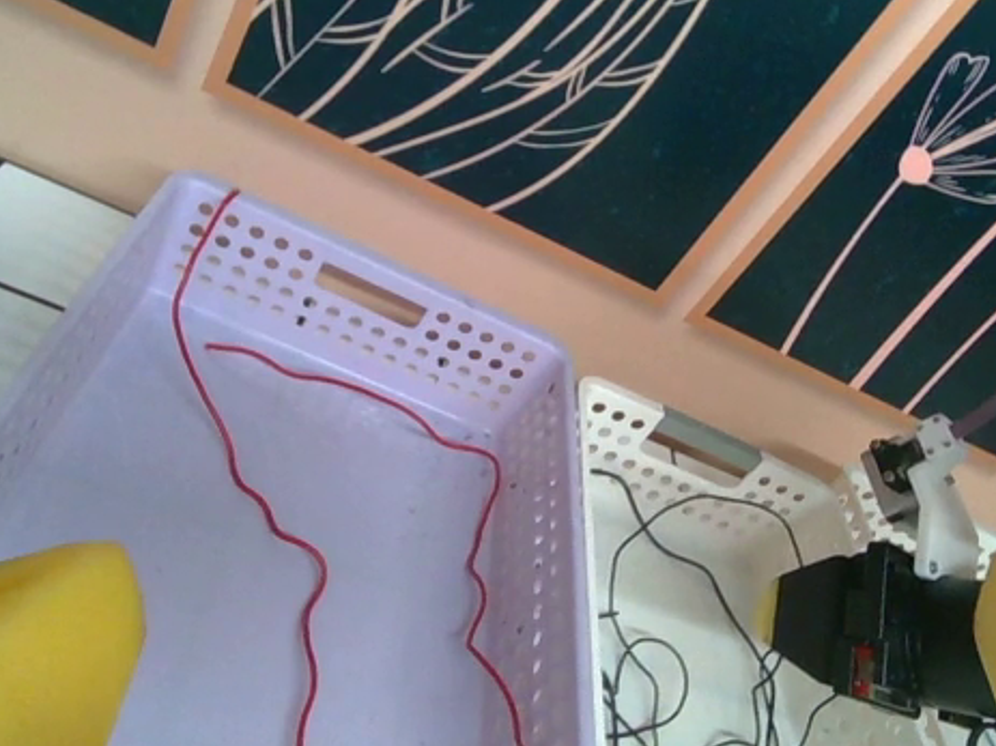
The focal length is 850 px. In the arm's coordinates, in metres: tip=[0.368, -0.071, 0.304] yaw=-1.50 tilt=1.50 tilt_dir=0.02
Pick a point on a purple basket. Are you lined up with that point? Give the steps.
Purple basket: at (379, 321)
Where the gripper would land, going straight down: below the image
Error right in the image ≈ 0.023 m
Error up in the image ≈ 0.363 m
Image right, in the arm's axes = (cos(yaw), sin(yaw)) = (cos(-1.50), sin(-1.50)) = (0.071, -0.997)
Image up, in the arm's axes = (-sin(yaw), cos(yaw)) = (0.997, 0.071)
Move = error right × image right + error up × image up = 0.023 × (0.071, -0.997) + 0.363 × (0.997, 0.071) = (0.364, 0.003) m
Target = tip + move = (0.368, -0.071) + (0.364, 0.003) = (0.732, -0.068) m
Length of the move = √(0.364² + 0.003²) = 0.364 m
Lined up (within 0.02 m)? 0.364 ≥ 0.02, so no
